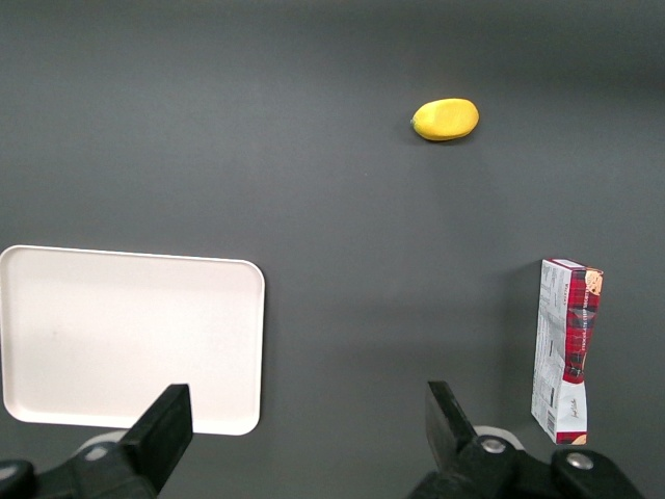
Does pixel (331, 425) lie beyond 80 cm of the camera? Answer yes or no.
no
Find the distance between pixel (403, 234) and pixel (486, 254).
12.1 cm
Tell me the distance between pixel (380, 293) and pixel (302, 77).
31.4 cm
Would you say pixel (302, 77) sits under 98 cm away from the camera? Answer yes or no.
yes
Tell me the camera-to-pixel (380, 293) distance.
57.6 cm
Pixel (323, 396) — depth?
59.5 cm
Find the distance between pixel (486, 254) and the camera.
56.8 cm
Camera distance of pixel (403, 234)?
56.5 cm
